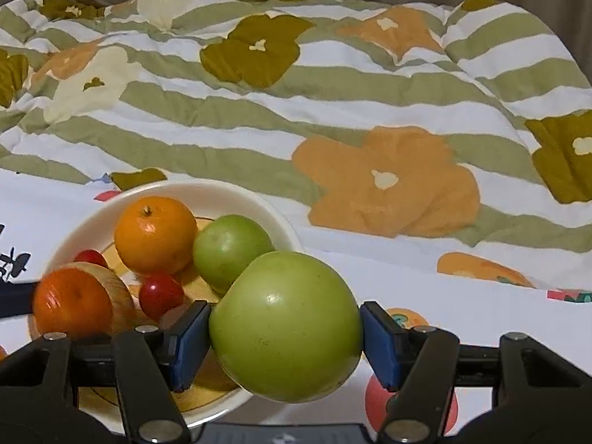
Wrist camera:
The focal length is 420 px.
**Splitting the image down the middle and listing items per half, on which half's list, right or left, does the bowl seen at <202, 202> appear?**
left

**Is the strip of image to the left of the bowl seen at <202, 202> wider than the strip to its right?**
no

